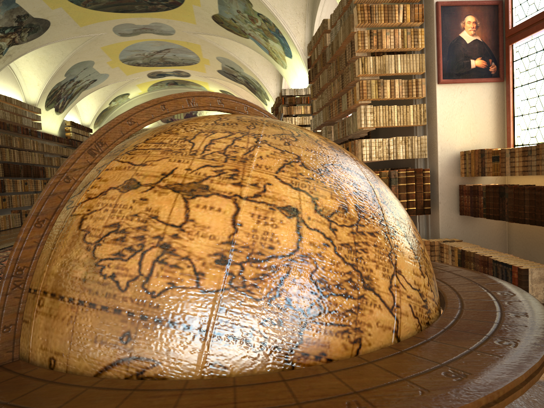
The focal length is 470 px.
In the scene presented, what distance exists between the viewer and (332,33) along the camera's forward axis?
7.45 m

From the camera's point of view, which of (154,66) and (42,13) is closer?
(42,13)

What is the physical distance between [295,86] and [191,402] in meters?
16.5

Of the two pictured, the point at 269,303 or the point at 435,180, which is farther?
the point at 435,180

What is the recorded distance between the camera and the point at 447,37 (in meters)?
5.87

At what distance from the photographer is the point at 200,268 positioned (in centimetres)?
66

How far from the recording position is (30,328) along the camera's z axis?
29.2 inches

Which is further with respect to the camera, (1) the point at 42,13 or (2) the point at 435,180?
(1) the point at 42,13

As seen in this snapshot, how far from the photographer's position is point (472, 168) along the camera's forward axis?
220 inches

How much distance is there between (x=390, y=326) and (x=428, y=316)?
5.1 inches

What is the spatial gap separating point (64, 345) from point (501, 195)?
17.1ft

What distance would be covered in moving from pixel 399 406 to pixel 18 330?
574 millimetres

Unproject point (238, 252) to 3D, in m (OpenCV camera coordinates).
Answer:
(-0.05, 0.06, 0.68)

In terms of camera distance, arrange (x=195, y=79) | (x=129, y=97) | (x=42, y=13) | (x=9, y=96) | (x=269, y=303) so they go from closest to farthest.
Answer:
(x=269, y=303) < (x=42, y=13) < (x=9, y=96) < (x=195, y=79) < (x=129, y=97)

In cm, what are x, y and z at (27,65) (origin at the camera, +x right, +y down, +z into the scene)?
(-1004, -610, 1937)

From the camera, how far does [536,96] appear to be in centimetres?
536

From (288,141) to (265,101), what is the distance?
2352 centimetres

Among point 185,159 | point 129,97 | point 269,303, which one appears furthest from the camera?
point 129,97

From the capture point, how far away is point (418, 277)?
82 cm

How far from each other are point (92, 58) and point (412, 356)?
75.1 ft

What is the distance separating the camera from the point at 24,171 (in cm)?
1847

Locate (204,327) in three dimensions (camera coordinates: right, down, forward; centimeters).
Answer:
(-9, 16, 64)

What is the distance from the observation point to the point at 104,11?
1654cm
